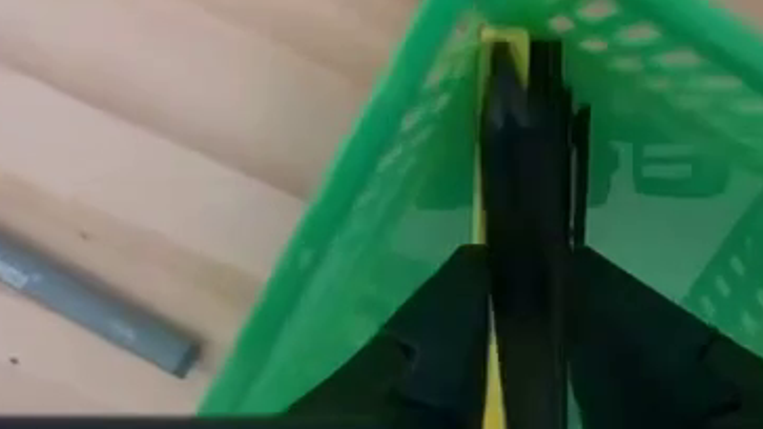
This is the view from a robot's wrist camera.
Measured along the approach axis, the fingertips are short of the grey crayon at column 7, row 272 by 3.7 cm.
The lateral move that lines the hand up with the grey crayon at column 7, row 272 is 11.4 cm left.
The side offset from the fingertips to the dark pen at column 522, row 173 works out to 0.2 cm left.
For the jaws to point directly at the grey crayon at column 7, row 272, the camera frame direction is down.
